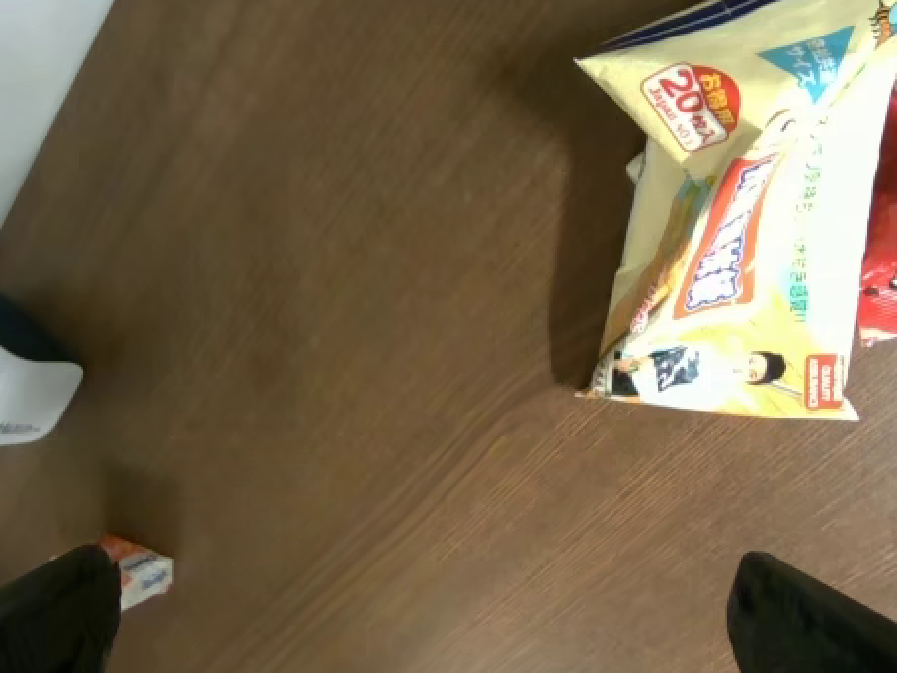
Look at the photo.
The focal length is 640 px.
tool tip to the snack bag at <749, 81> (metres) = 0.24
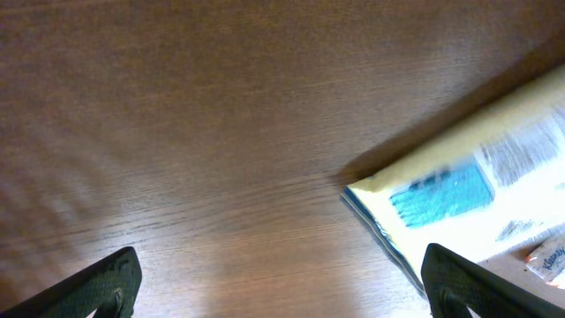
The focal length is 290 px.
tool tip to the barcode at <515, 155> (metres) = 0.17
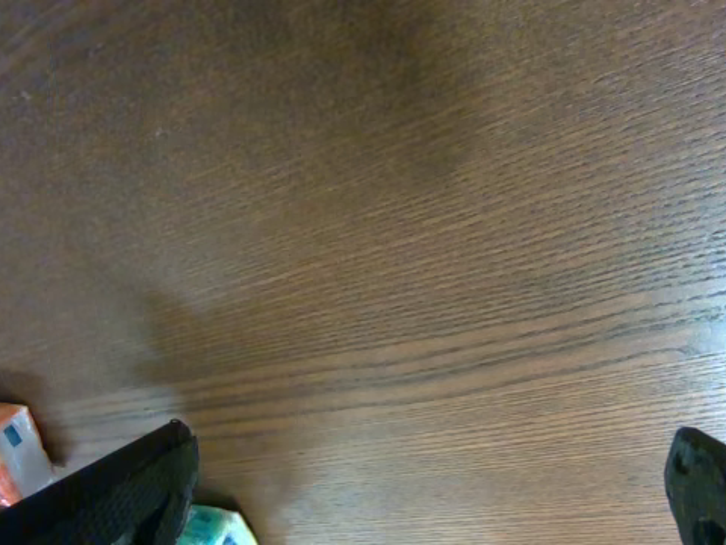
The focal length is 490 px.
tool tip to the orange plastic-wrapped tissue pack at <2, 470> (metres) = 0.29
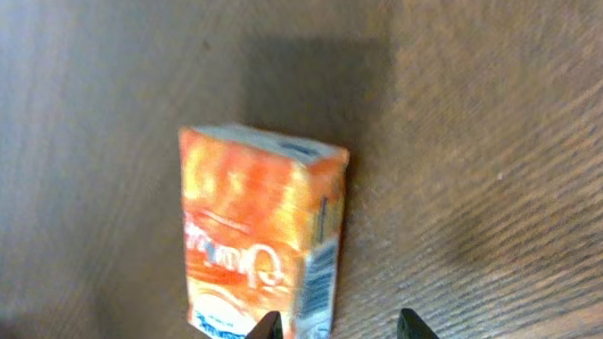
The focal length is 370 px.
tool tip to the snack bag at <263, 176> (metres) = 0.05
